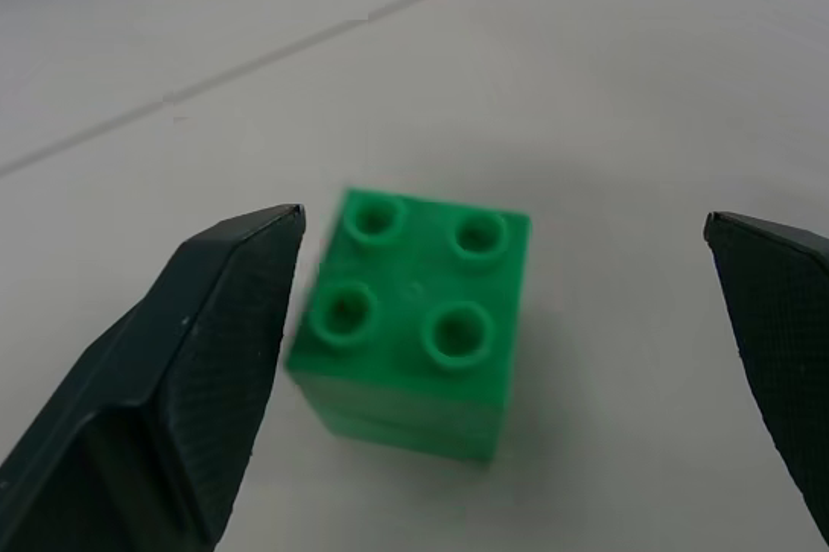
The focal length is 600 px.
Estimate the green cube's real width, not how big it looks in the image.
3.2 cm
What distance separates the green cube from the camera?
8.9 cm
